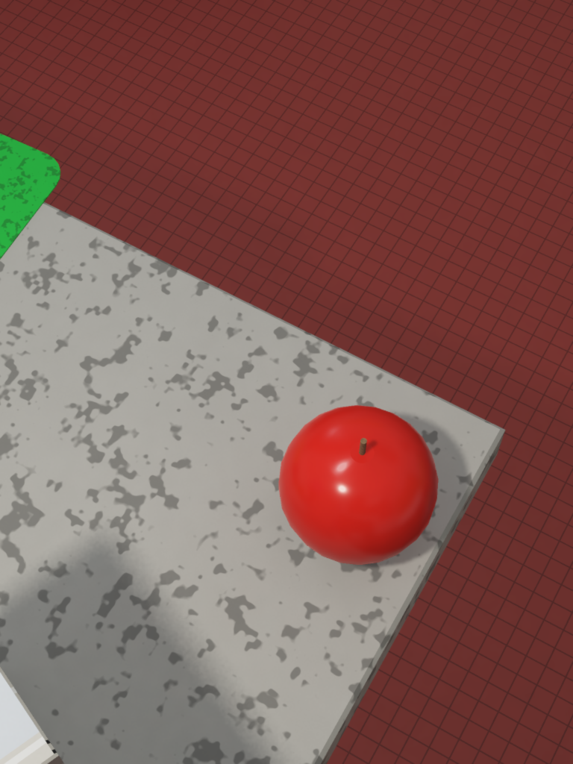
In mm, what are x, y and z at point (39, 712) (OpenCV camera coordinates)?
(-98, 131, 510)

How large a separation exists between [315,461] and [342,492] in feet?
0.054

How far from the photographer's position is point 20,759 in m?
0.327

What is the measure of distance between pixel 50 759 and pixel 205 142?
159.1 cm

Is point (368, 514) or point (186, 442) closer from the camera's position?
point (368, 514)

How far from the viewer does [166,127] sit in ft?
6.128

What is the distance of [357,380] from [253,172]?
4.210 feet

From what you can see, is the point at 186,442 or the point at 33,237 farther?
the point at 33,237

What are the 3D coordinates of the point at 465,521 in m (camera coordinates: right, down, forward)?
(0.220, 0.171, 1.571)

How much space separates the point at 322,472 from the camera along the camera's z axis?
1.636 feet

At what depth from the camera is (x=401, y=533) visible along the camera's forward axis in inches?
19.79

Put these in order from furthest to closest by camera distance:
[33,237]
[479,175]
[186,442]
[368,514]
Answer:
[479,175]
[33,237]
[186,442]
[368,514]

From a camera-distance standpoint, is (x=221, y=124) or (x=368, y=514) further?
(x=221, y=124)

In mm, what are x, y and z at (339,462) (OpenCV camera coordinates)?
(20, 31, 498)

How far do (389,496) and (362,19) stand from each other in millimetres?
1598

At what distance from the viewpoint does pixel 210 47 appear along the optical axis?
1.943 meters

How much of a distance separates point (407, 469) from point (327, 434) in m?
0.035

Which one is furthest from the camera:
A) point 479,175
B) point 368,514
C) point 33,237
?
point 479,175

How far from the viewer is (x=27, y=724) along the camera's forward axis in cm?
33.1

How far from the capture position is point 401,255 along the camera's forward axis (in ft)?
5.776

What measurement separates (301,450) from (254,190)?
4.392ft

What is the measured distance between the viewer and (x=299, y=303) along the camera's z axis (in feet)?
5.651

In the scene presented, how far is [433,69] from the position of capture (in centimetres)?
192.4
